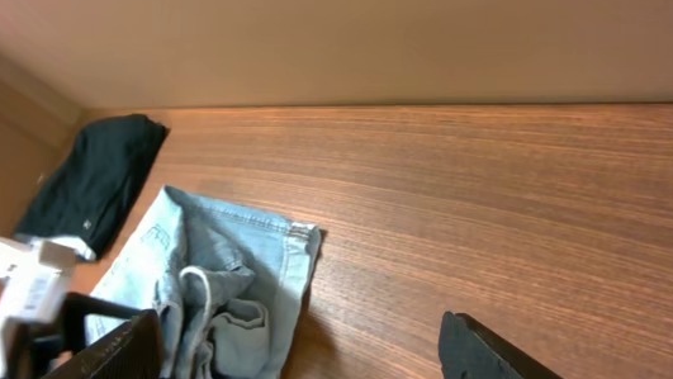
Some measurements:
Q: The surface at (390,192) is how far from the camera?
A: Roughly 15.9 inches
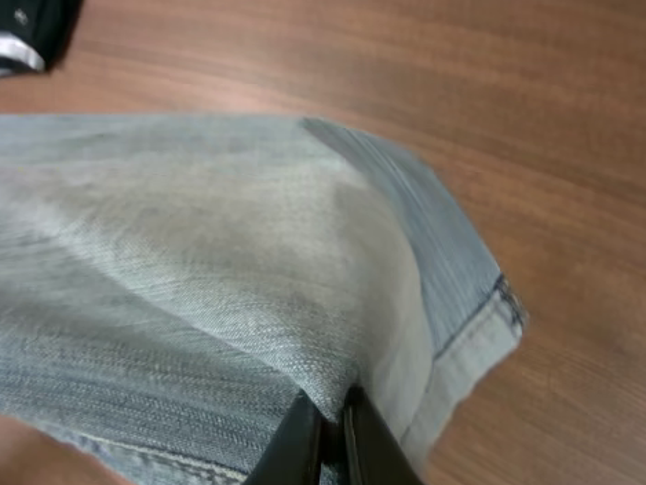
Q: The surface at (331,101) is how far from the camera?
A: Roughly 15.6 inches
